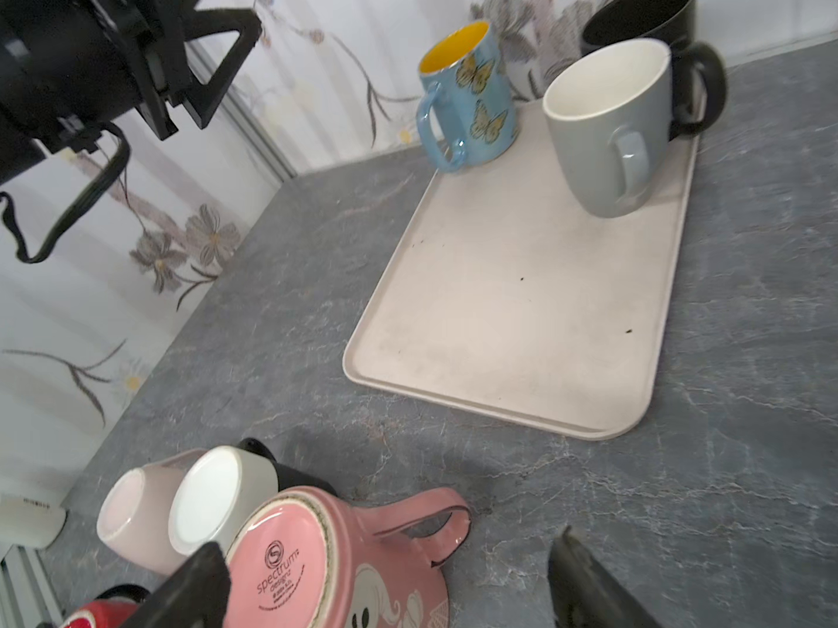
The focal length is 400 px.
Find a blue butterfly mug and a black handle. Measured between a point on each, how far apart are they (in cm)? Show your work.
Blue butterfly mug: at (462, 71), depth ~ 40.6 cm
Black handle: at (700, 60), depth ~ 28.8 cm
Gap in the image plane ~ 16.4 cm
Depth gap = 40.6 - 28.8 = 11.8 cm
Distance = sqrt(gap in the image plane**2 + depth gap**2) = sqrt(16.4**2 + 11.8**2) = 20.2 cm
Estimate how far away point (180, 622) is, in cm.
7.0
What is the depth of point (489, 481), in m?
0.283
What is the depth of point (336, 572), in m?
0.180
